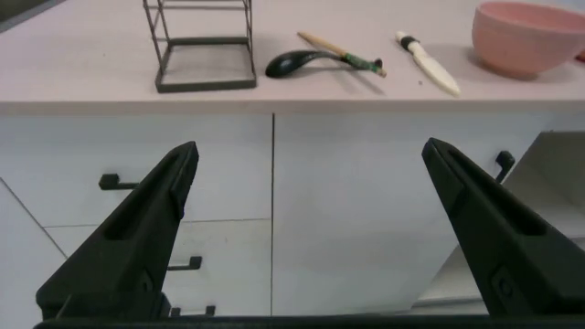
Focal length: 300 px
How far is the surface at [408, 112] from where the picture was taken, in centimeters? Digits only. 37
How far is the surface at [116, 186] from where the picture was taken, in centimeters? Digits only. 40
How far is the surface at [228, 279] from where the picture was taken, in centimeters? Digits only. 62
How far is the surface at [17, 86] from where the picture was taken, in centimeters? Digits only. 34
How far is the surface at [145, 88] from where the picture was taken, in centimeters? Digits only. 34
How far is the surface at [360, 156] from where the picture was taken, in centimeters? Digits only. 42
